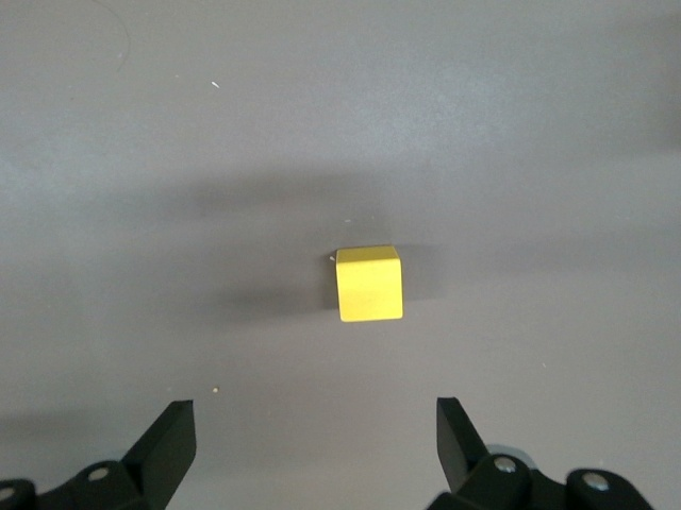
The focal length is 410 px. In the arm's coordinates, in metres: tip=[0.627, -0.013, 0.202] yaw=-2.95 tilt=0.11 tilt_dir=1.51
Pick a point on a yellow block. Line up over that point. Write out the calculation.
Yellow block: at (367, 271)
Spot straight below the gripper: (335, 270)
Error right in the picture ≈ 0.027 m
Error up in the picture ≈ 0.010 m
Picture right, in the arm's axes = (cos(yaw), sin(yaw)) = (cos(-2.95), sin(-2.95)) = (-0.982, -0.190)
Picture up, in the arm's axes = (-sin(yaw), cos(yaw)) = (0.190, -0.982)
Move = error right * picture right + error up * picture up = 0.027 * (-0.982, -0.190) + 0.010 * (0.190, -0.982) = (-0.025, -0.015) m
Target = tip + move = (0.627, -0.013) + (-0.025, -0.015) = (0.602, -0.028) m
Distance to move = sqrt((-0.025)^2 + (-0.015)^2) = 0.029 m
Lined up to begin with (within 0.02 m)? 0.029 >= 0.02, so no
